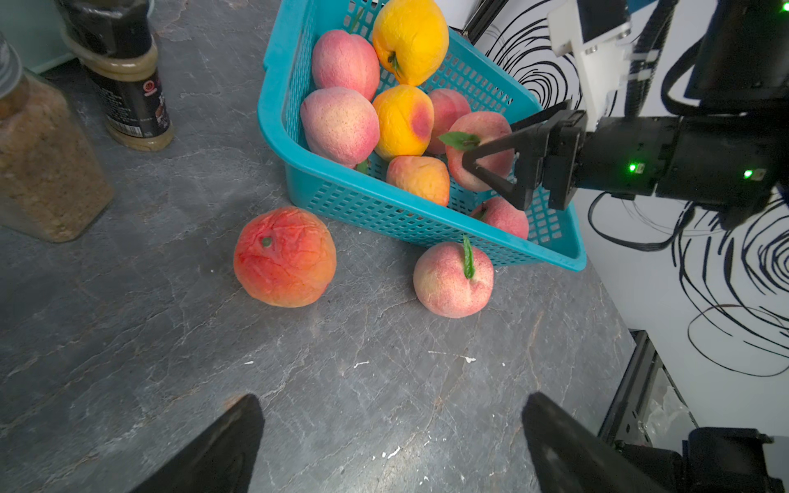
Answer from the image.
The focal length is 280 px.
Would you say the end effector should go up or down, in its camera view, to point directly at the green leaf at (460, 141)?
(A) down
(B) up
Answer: (B) up
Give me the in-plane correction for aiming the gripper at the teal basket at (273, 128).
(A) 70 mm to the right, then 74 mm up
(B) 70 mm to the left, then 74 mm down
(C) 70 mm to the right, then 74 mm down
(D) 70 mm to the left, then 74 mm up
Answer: (D) 70 mm to the left, then 74 mm up
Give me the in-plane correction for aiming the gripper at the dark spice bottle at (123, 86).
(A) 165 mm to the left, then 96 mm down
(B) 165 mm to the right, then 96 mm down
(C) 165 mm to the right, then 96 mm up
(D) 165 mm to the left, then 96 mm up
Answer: (D) 165 mm to the left, then 96 mm up
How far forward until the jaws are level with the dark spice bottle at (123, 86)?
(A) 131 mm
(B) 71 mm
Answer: (A) 131 mm
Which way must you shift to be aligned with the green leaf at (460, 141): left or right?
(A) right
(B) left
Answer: (A) right
